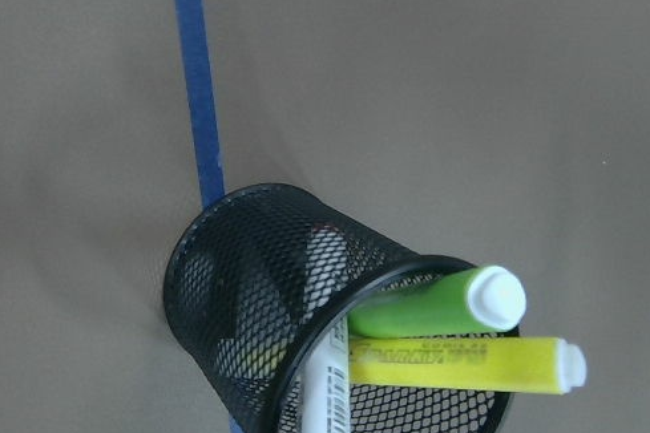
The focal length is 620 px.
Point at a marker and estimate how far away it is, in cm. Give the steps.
Position in the image: (473, 300)
Opposite edges: (435, 280), (438, 333)
Size in the image = √((438 − 435)² + (333 − 280)²) = 53 px
True size ≈ 1.4 cm
Depth = focal length × true size ÷ size in the image = 620 × 1.4 ÷ 53 = 16.4 cm
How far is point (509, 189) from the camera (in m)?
0.310
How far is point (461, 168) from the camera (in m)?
0.292
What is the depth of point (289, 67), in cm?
23.9
